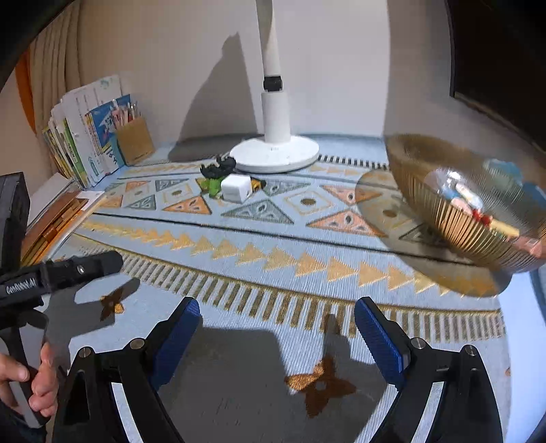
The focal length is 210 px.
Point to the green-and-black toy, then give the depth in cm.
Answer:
(215, 177), 25.3 cm

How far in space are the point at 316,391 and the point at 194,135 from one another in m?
0.57

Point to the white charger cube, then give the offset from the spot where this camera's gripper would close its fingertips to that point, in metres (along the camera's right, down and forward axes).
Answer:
(235,188), offset (-0.047, -0.099, 0.111)

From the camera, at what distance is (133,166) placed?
440mm

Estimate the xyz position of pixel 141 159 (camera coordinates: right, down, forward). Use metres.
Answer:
(-0.361, -0.223, 0.456)

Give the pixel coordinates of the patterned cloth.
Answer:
[273,283]

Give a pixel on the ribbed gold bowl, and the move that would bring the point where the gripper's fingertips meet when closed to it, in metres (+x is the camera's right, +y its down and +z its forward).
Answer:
(426, 190), offset (0.118, -0.077, 0.002)

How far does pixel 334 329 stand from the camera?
135 mm

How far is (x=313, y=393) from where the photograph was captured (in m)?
0.10

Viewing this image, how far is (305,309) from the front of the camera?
0.15 meters

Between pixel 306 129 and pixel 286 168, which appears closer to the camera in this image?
pixel 286 168

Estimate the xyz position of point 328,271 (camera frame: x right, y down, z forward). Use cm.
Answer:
(4.5, 2.5, 17.1)

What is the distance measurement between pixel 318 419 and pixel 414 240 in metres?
0.19

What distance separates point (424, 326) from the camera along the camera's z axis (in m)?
0.12

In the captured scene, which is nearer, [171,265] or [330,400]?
[330,400]

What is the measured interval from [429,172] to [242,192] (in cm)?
26.8

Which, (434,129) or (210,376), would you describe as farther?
(434,129)

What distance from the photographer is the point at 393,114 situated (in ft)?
1.01

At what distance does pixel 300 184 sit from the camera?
10.83 inches

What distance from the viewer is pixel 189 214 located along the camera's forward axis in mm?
248

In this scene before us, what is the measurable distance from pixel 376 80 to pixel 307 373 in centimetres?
45.0
